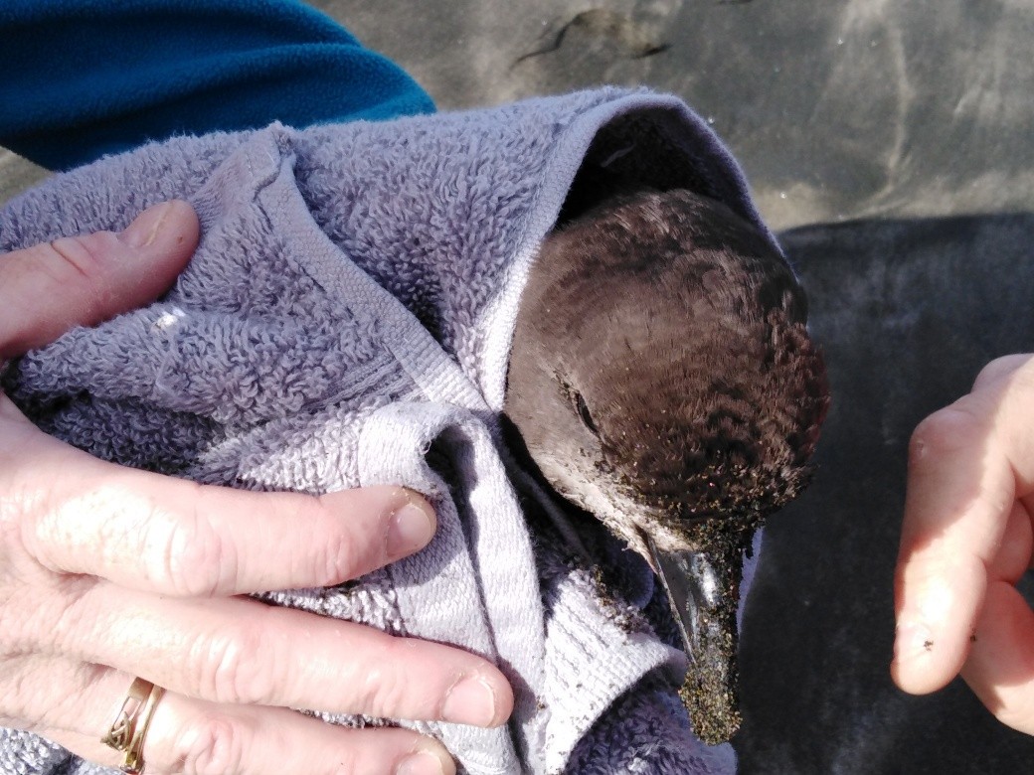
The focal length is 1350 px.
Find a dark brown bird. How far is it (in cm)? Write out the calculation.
Location: (671, 399)
Edge pixels: (625, 185), (729, 734)
Span in pixels = sqrt((729 - 625)^2 + (734 - 185)^2) = 559 px
Physical span ≈ 9.5 cm
Distance from the camera = focal length * physical span / span in pixels = 1350 * 9.5 / 559 = 22.9 cm
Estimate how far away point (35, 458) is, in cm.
22.1
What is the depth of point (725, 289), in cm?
22.3
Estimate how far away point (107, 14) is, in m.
0.30
